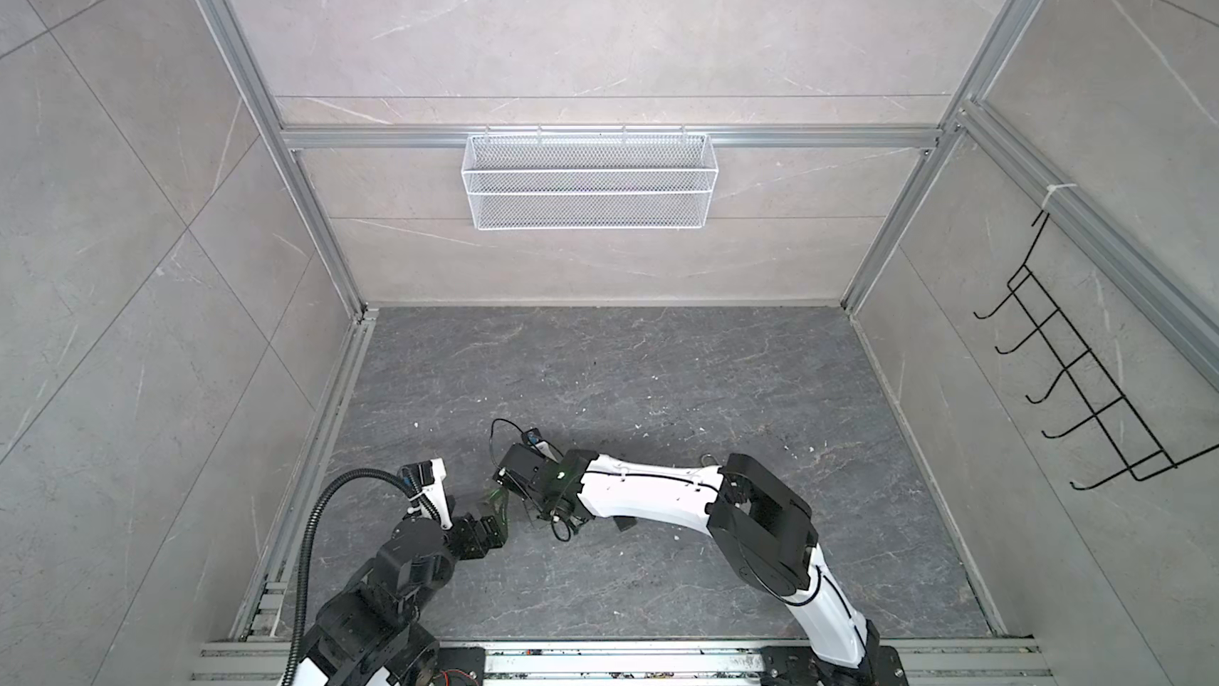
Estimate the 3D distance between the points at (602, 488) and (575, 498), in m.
0.04
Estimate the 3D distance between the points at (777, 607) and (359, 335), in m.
1.01
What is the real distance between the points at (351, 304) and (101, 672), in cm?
78.9
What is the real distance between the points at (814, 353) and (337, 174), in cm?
106.2
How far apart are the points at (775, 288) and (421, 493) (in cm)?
95.5
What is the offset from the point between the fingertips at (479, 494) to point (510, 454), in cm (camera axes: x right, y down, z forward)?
5.3, -7.0, -5.8
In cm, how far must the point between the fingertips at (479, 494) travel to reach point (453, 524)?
10.8
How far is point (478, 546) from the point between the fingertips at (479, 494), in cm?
11.1
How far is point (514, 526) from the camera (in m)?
0.90
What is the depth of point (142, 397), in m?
0.66
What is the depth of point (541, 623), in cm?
80.0
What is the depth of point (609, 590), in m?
0.83
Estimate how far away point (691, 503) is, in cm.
53.9
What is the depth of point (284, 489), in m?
0.99
